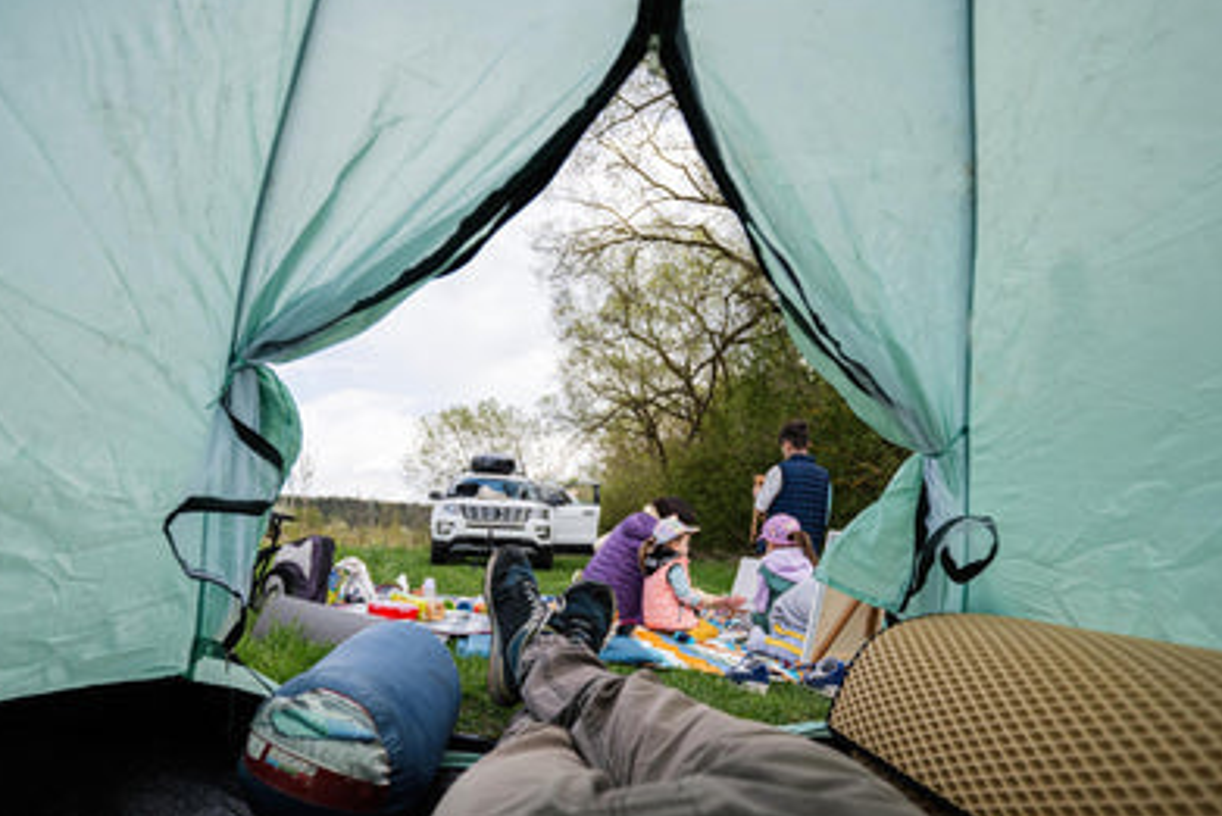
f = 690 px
Prompt: How far from the camera would you say the person sitting on blanket at (782,589) is (metres)?
Response: 3.94

Prompt: Which lies at the greater depth: pixel (995,398) or the standing man in dark jacket at (795,486)?
Response: standing man in dark jacket at (795,486)

Prompt: For this photo, is the woman in purple jacket at (626,558) or pixel (432,48) closer to the camera?
Response: pixel (432,48)

Prompt: If you measured straight from the standing man in dark jacket at (795,486) to the woman in purple jacket at (626,558) with a ruler, what would you get (metres)?
Response: 1.23

